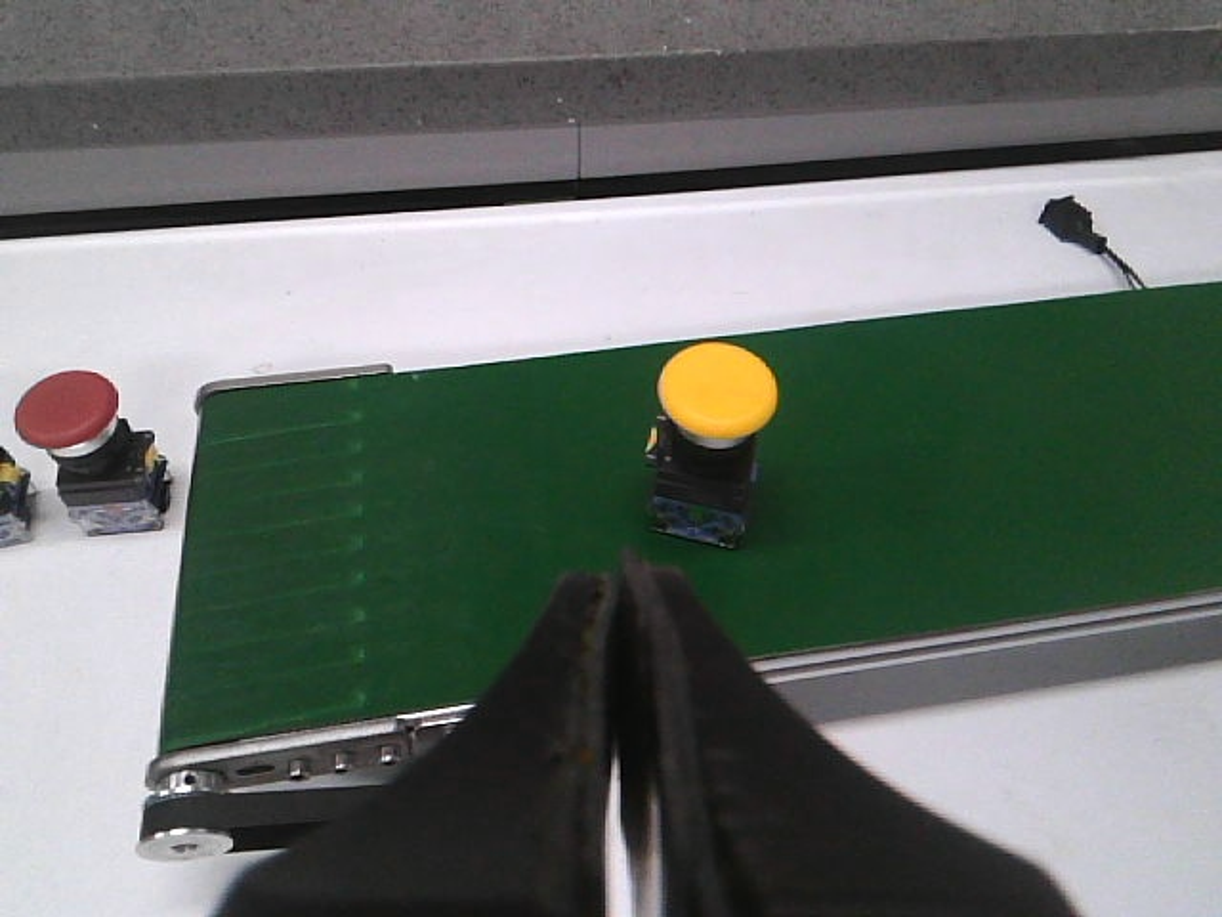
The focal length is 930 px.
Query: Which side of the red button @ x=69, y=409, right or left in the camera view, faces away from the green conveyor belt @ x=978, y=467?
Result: Left.
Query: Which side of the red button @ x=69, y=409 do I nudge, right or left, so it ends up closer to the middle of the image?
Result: Left.
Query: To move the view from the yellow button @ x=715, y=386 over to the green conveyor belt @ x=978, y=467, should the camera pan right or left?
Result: Right.
